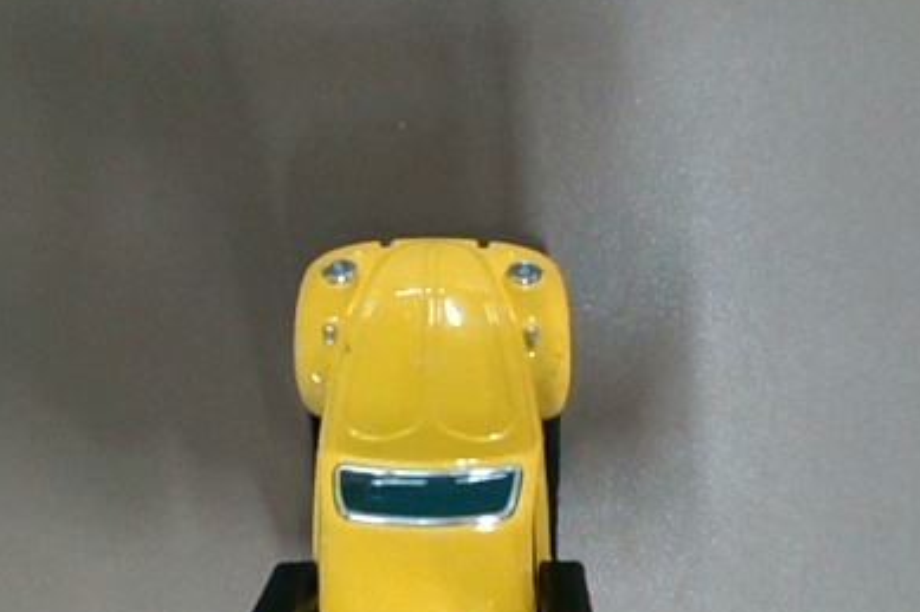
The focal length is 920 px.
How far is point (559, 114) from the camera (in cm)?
16.1
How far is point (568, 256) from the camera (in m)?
0.164
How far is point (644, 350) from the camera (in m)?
0.167
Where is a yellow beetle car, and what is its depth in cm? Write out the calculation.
Position in the image: (429, 339)
Edges: (315, 522), (552, 522)
Apparent size = 552 - 315 = 237 px
Real size: about 3.7 cm
Depth = focal length * real size / apparent size = 920 * 3.7 / 237 = 14.4 cm
